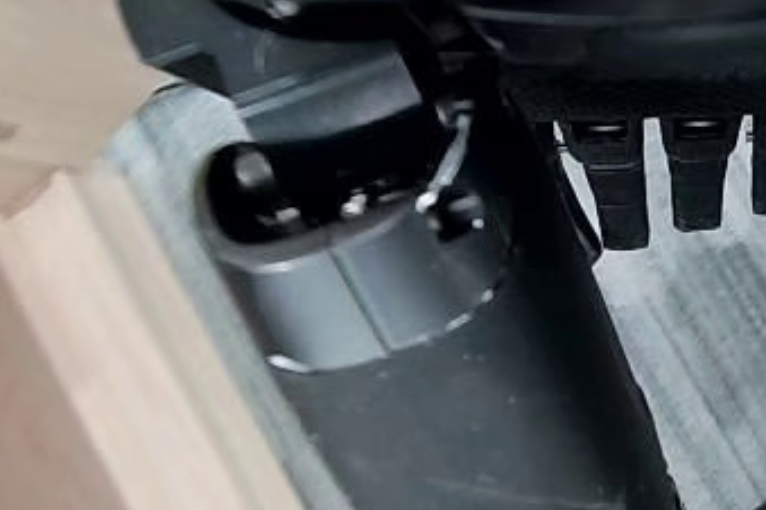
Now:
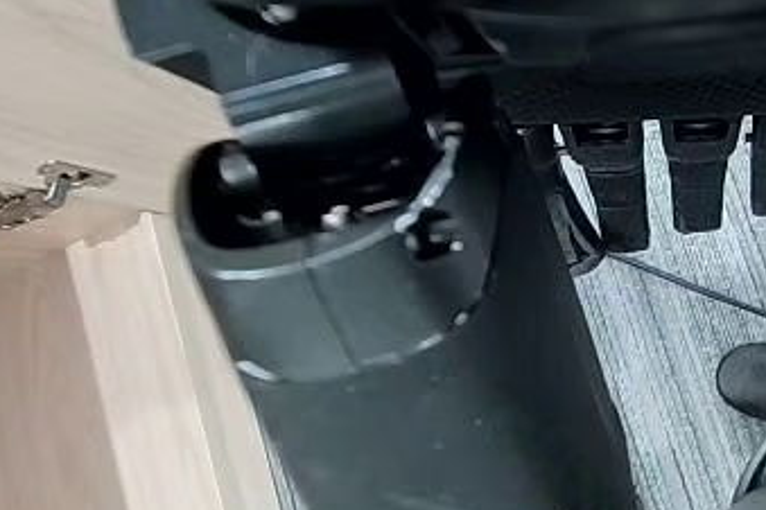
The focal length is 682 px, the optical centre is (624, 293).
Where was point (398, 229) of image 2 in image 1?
moved
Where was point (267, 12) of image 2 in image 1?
on the gripper
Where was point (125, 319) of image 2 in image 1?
[62, 286]
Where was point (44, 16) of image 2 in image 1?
out of view
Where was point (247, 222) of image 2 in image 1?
on the gripper
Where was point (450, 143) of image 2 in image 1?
on the gripper
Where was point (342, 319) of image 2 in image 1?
moved
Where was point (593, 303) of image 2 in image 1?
hidden
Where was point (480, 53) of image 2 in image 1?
on the gripper
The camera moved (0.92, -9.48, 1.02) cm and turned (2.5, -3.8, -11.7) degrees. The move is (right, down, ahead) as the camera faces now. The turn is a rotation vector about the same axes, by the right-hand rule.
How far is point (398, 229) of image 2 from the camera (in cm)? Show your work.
Same point in image 1: it moved, so can't triangulate
Depth by eye ≈ 5.5 cm
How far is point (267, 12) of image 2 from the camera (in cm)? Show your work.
Same point in image 1: it moves with the camera, so can't triangulate
Depth by eye ≈ 5.2 cm
